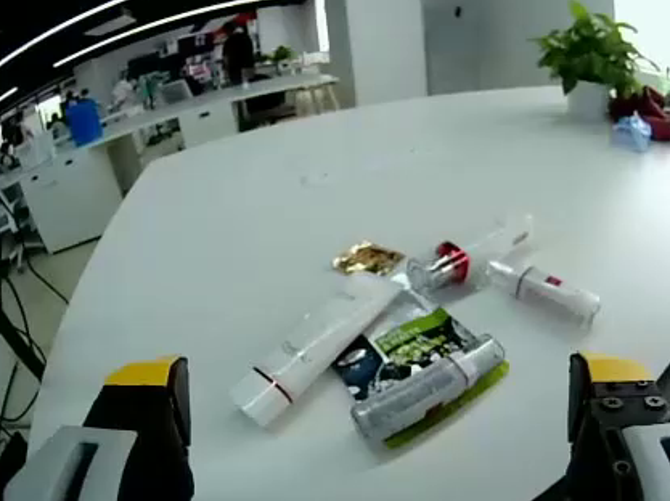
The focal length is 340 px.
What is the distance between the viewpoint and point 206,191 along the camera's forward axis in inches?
26.85

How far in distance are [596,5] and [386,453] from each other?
104.57 inches

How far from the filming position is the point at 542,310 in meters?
0.283

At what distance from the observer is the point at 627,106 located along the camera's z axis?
0.669 metres

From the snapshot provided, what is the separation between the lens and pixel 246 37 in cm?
350.1

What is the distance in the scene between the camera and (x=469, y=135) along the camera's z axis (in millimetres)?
743

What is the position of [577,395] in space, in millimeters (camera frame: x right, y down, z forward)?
(69, 45, 74)

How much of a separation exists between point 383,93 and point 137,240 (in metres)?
2.695

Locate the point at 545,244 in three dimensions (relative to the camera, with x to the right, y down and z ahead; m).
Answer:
(0.258, -0.002, 0.362)

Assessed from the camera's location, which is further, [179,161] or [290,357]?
[179,161]

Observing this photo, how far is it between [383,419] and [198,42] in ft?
17.302

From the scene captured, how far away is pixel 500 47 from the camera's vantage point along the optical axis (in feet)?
7.543

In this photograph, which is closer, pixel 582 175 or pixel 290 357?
pixel 290 357

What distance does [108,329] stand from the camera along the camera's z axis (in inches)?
14.01

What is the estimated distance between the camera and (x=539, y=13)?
177.2 cm

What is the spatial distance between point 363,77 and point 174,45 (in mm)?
3266

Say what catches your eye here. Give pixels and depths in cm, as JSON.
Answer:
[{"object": "red-banded bottle", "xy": [473, 254], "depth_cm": 34.3}, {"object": "white table", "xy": [306, 190], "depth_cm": 60.3}, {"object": "long white tube", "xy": [318, 342], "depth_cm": 27.8}, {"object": "silver tube", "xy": [426, 389], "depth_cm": 21.7}, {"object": "green sachet", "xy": [421, 344], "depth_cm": 28.3}]

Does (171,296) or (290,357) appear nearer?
(290,357)
